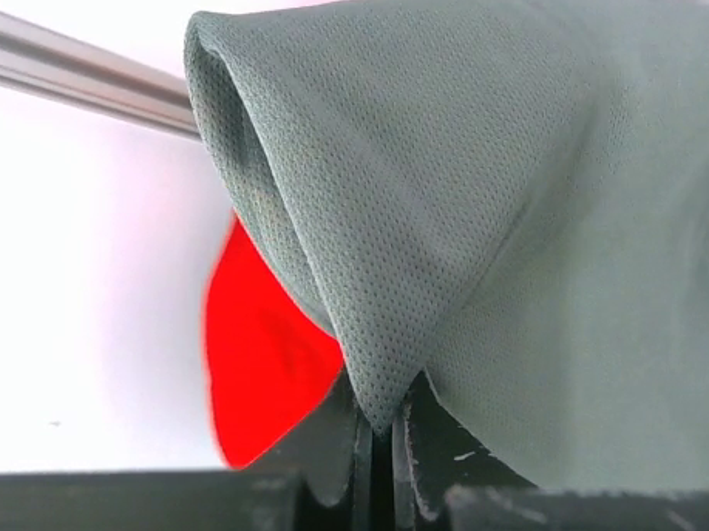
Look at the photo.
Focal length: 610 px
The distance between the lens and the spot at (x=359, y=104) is 13 centimeters.
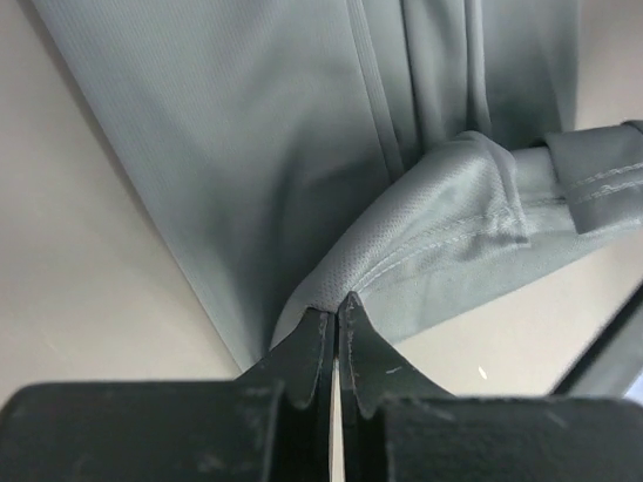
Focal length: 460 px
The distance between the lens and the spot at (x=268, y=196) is 18 centimeters.
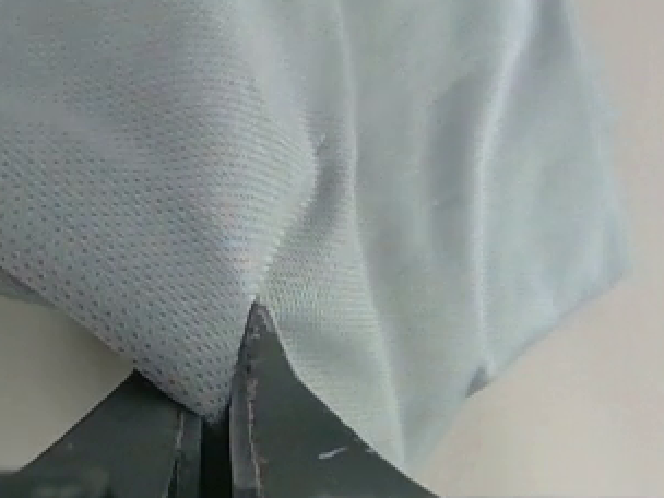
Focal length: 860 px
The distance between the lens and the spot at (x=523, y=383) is 31 centimeters.
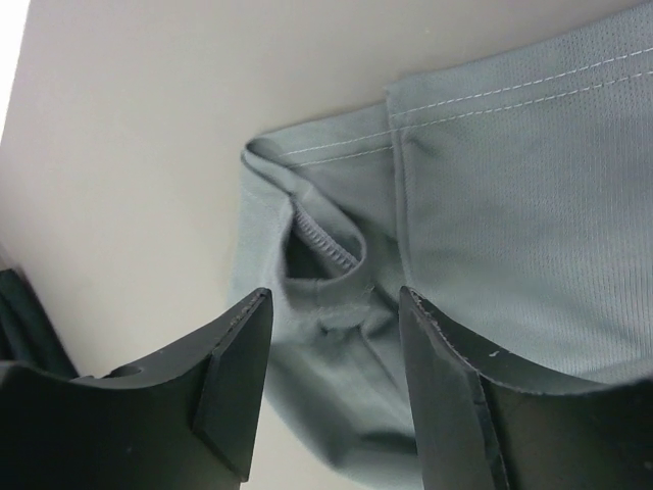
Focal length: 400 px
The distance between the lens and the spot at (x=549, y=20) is 13 centimeters.
